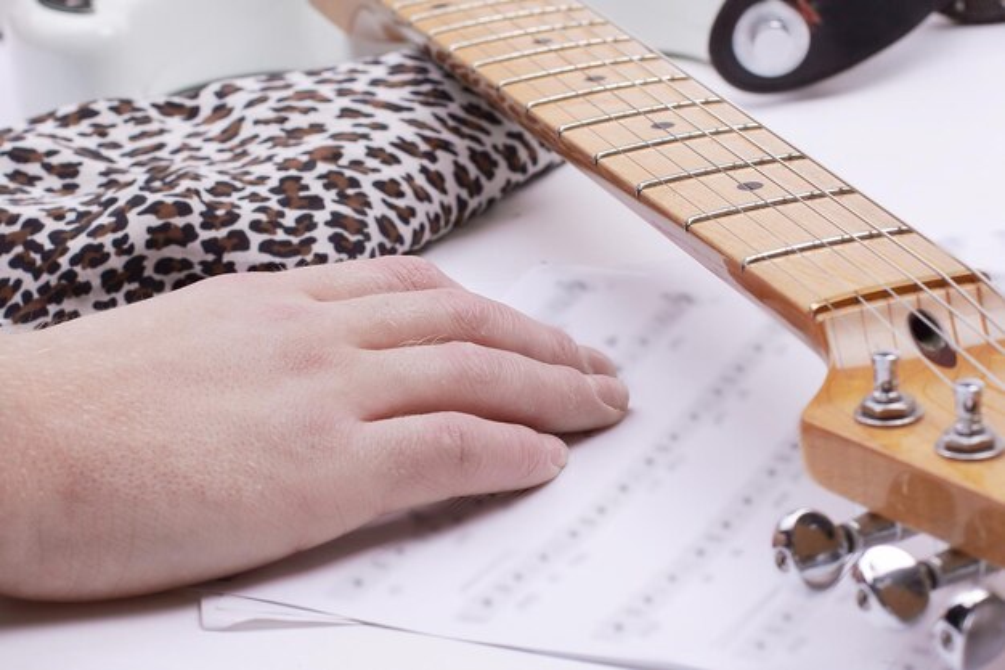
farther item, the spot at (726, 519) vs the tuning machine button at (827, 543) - the spot at (726, 519)
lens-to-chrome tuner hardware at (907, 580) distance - 60.5 centimetres
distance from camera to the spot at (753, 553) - 71.6 centimetres
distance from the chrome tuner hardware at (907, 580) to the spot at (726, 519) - 13.3 centimetres
